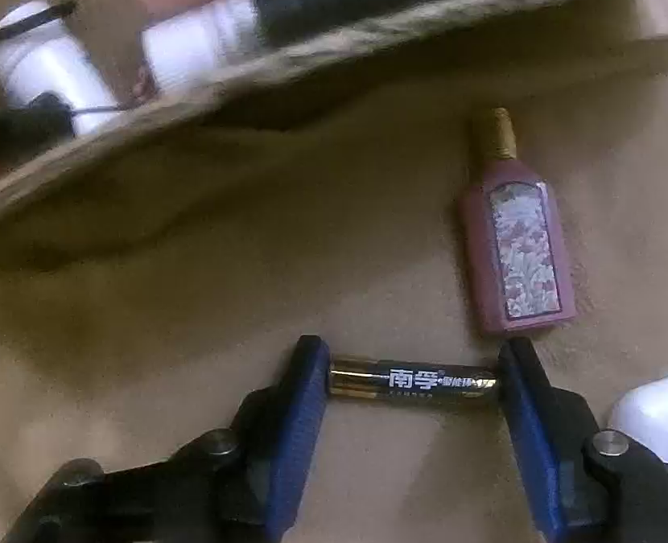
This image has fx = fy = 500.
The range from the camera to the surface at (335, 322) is 126 millimetres.
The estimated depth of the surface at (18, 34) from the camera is 106 millimetres.
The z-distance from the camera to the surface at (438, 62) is 134 millimetres.
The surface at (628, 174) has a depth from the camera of 128 millimetres.
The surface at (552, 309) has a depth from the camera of 118 millimetres.
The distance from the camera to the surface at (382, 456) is 122 millimetres.
